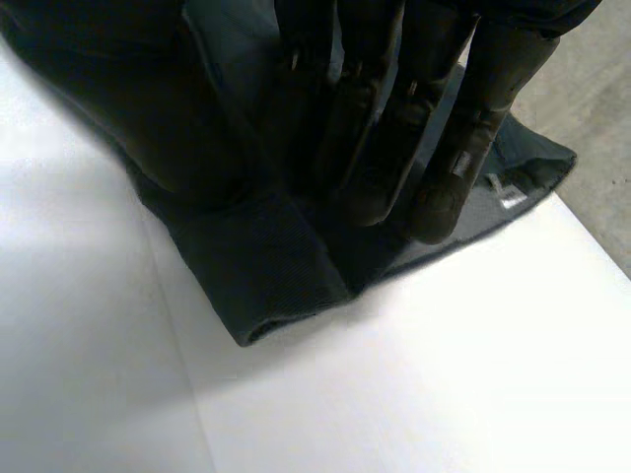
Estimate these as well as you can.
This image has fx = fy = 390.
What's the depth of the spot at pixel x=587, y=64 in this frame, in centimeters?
Maybe 48.4 cm.
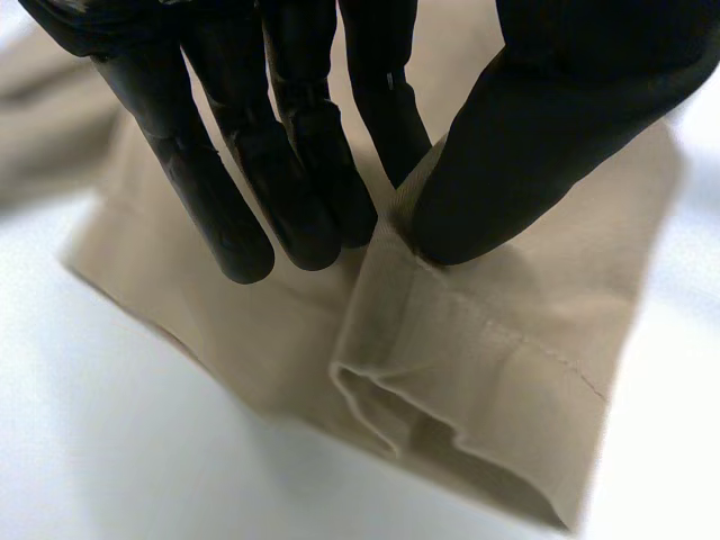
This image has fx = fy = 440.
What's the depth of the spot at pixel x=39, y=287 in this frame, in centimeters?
Maybe 19.7 cm.
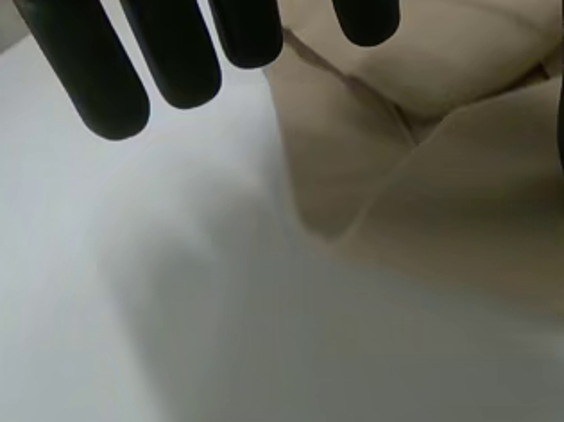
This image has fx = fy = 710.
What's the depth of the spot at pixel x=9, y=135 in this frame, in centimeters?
Maybe 36.3 cm.
